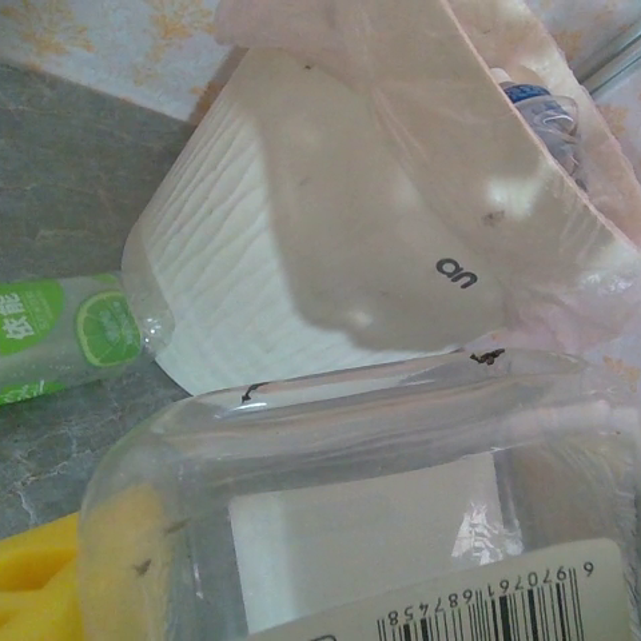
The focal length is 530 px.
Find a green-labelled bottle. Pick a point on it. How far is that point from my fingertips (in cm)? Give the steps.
Where the fingertips would meet: pixel (407, 516), depth ≈ 9.4 cm
Green-labelled bottle: pixel (60, 333), depth ≈ 27.7 cm
Ahead = object depth - fingertip depth = 27.7 - 9.4 = 18.3 cm
Right of the fingertips ≈ -18.2 cm
Down from the fingertips ≈ -2.9 cm
Straight-line distance = sqrt(ahead^2 + right^2 + down^2) = sqrt(18.3^2 + (-18.2)^2 + (-2.9)^2) = 26.0 cm
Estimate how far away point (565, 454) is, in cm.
7.1
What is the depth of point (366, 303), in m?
0.280
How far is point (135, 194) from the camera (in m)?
0.426
